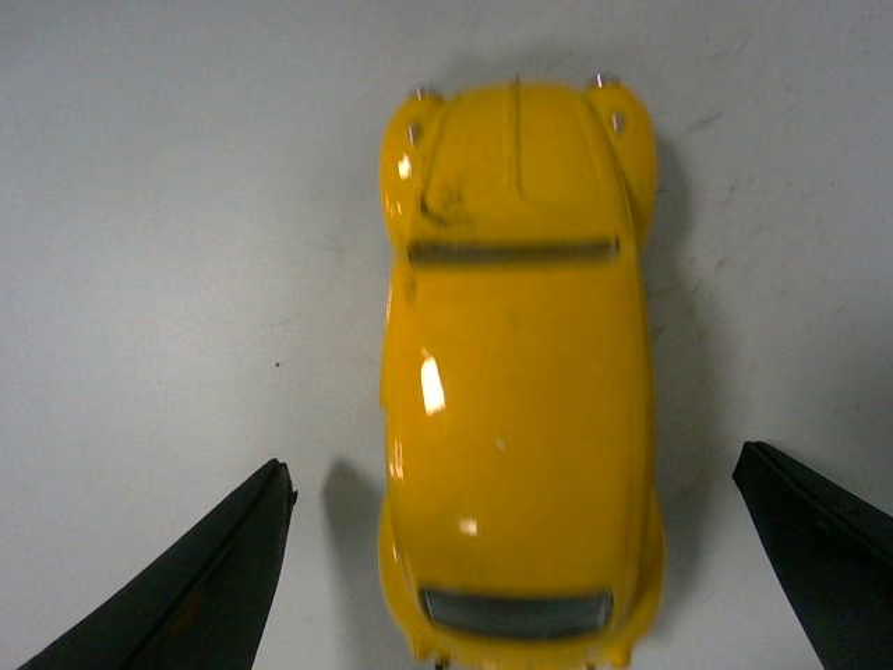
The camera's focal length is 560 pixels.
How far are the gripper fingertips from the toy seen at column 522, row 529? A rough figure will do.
The toy seen at column 522, row 529 is 1 in away.

